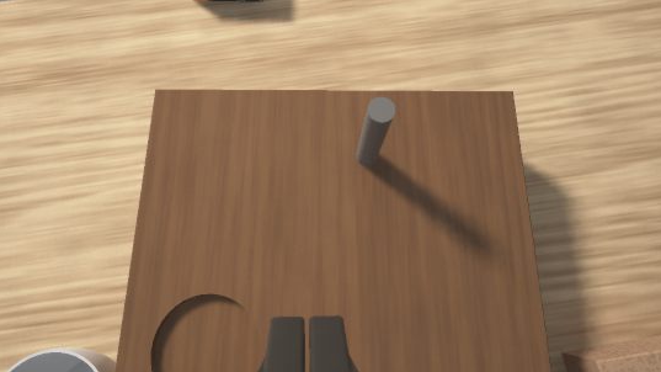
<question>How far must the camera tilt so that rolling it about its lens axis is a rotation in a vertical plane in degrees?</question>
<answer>Around 76 degrees.</answer>
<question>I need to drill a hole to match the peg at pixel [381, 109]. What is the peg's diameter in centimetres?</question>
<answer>Around 1 centimetre.</answer>
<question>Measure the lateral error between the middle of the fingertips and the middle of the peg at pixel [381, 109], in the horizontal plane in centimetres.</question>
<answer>Around 7 centimetres.</answer>
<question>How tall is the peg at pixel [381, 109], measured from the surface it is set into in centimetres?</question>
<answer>Around 5 centimetres.</answer>
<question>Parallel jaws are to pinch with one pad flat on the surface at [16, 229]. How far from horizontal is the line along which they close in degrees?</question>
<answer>Around 90 degrees.</answer>
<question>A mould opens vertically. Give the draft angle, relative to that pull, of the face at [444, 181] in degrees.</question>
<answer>Around 90 degrees.</answer>
